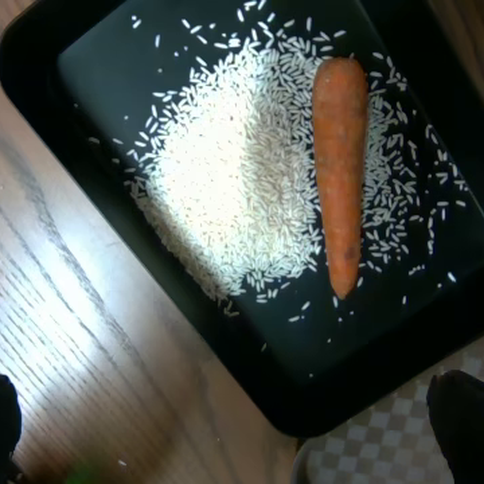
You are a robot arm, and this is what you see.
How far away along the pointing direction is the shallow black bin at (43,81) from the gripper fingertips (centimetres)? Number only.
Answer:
17.8
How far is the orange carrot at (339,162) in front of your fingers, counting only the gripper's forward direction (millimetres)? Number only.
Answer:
153
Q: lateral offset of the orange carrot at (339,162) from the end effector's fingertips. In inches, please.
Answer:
right: 2.5
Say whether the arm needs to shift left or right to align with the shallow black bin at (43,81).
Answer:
left
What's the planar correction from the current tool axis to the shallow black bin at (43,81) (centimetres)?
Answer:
left: 9.6 / up: 4.7
